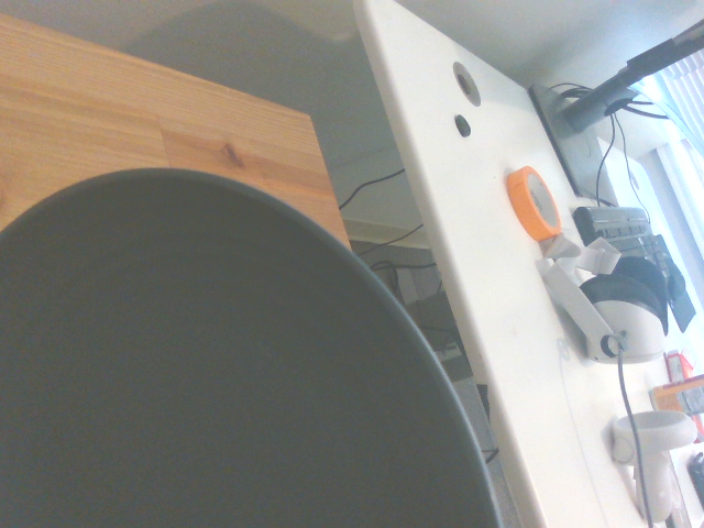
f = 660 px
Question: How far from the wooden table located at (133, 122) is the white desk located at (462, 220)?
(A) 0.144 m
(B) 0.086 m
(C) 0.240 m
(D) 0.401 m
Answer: (D)

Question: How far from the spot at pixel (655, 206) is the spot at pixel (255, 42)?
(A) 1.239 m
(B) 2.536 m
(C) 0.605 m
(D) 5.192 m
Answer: (A)

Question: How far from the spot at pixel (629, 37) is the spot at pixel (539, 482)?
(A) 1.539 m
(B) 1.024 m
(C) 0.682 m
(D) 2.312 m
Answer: (B)

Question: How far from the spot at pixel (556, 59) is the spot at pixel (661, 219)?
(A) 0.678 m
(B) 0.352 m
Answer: (A)

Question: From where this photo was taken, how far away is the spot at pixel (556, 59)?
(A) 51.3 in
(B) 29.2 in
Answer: (A)

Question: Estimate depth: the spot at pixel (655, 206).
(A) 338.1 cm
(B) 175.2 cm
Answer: (B)

